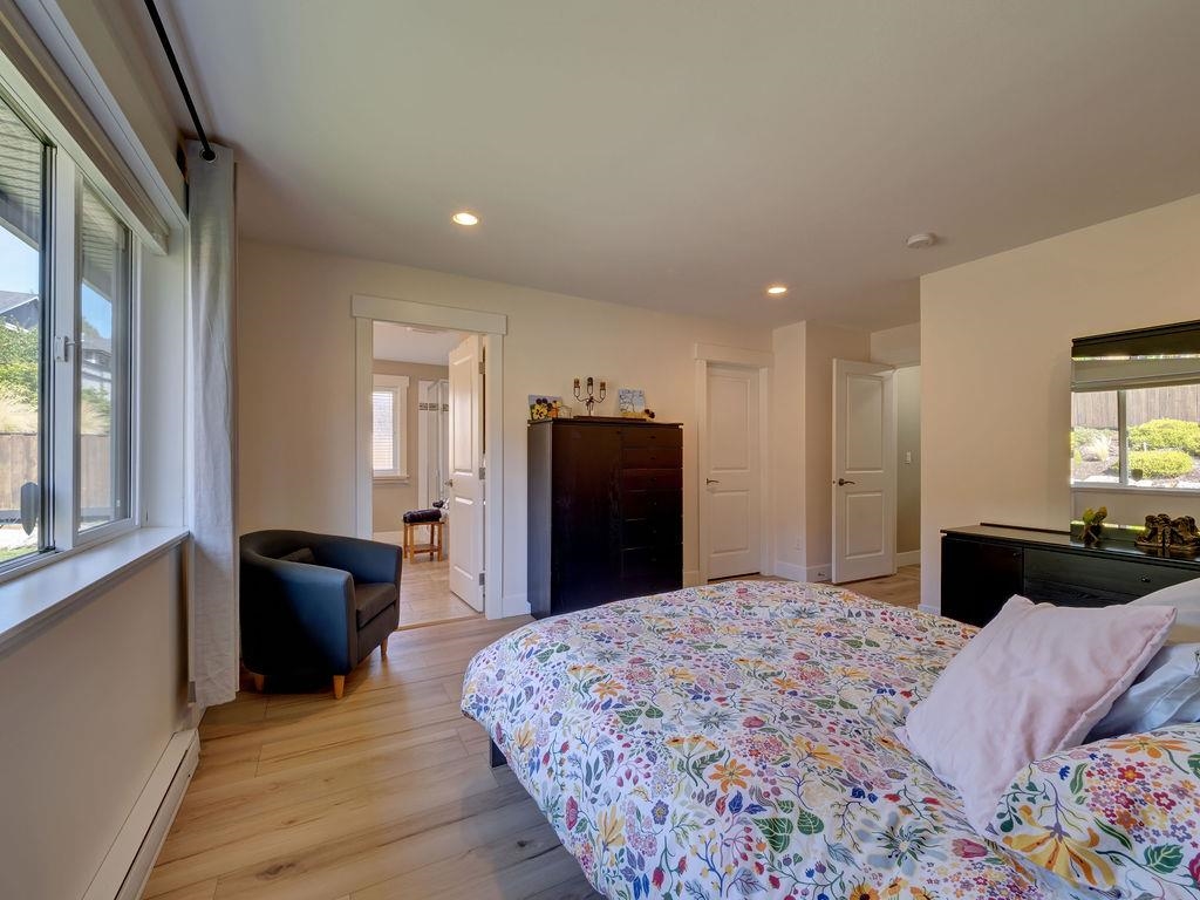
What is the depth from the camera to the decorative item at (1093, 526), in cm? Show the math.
Edges: (1099, 507), (1089, 546)
Actual size parallel to the image plane ≈ 20.5 cm
Apparent size = √((1099 - 1089)² + (546 - 507)²) = 40 px
Focal length ≈ 490 px
Distance = focal length · actual size / apparent size = 490 · 20.5 / 40 = 251.1 cm
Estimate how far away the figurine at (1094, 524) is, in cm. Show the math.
Edges: (1095, 509), (1094, 547)
Actual size parallel to the image plane ≈ 19.2 cm
Apparent size = √((1095 - 1094)² + (547 - 509)²) = 38 px
Distance = focal length · actual size / apparent size = 490 · 19.2 / 38 = 247.6 cm
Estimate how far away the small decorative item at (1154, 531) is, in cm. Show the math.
Edges: (1136, 539), (1172, 539)
Actual size parallel to the image plane ≈ 17.5 cm
Apparent size = 1172 - 1136 = 36 px
Distance = focal length · actual size / apparent size = 490 · 17.5 / 36 = 238.2 cm
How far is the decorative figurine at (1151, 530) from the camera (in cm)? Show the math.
Edges: (1153, 514), (1153, 551)
Actual size parallel to the image plane ≈ 18.0 cm
Apparent size = 551 - 514 = 37 px
Distance = focal length · actual size / apparent size = 490 · 18.0 / 37 = 238.4 cm
